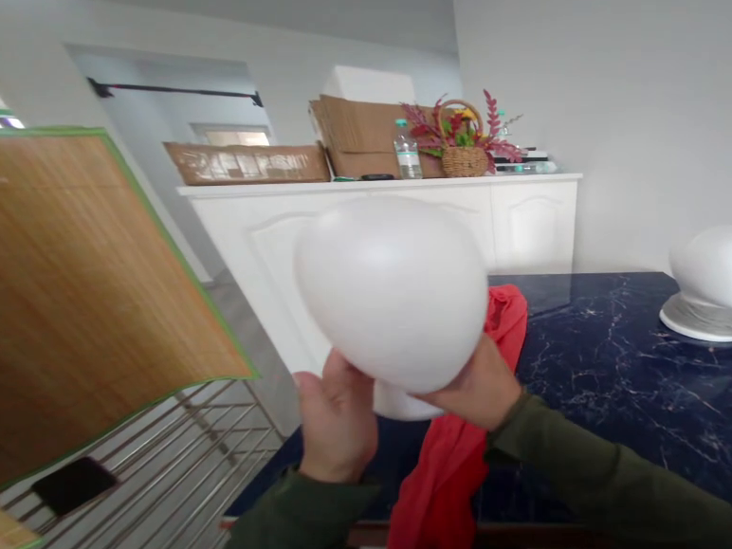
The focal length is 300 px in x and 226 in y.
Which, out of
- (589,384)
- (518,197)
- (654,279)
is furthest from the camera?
(518,197)

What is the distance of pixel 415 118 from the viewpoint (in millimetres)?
925

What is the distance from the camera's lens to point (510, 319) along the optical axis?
615 mm

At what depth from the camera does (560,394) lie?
1.276ft

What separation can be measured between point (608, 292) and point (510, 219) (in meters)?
0.52

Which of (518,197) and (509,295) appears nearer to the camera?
(509,295)

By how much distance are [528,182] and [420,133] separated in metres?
0.40

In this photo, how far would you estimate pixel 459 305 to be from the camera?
25.1cm

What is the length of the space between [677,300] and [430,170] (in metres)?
0.90

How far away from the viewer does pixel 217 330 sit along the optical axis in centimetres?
105.6

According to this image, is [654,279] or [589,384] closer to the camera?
[589,384]

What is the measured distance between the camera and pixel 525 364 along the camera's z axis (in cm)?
48.5

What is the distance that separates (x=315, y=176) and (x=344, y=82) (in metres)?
0.40

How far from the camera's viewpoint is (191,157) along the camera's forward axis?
0.94m

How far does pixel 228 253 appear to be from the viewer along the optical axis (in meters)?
1.01

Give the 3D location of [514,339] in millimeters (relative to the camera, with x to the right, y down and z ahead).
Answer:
(276, 175, 537)

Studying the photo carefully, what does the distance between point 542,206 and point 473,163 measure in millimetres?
354

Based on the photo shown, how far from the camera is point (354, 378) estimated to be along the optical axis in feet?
0.97

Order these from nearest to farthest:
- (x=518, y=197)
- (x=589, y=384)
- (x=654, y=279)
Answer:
(x=589, y=384) → (x=654, y=279) → (x=518, y=197)

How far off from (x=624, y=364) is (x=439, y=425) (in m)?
0.34

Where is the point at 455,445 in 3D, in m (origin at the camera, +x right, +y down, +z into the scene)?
(0.100, 0.273, 0.350)

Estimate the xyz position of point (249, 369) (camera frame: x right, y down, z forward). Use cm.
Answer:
(-31.5, 38.2, 115.1)
